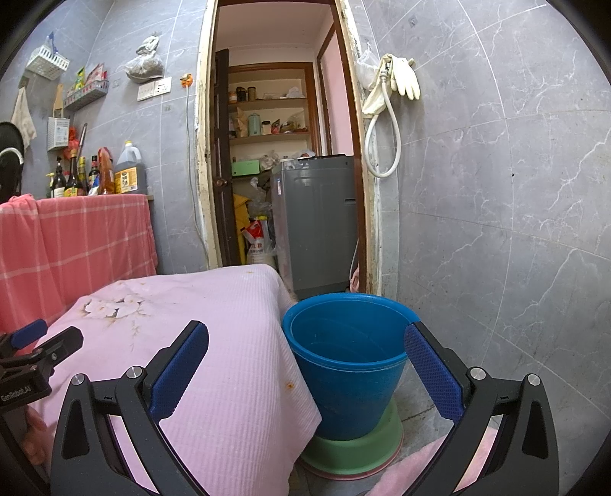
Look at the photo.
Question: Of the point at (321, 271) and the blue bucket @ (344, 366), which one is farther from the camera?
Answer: point at (321, 271)

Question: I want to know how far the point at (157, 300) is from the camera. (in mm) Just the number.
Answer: 346

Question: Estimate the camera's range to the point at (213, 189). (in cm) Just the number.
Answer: 91.3

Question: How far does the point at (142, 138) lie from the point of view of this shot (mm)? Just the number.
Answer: 739

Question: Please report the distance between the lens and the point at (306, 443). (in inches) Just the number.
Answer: 10.7

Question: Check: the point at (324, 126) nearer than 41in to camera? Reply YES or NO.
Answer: NO.

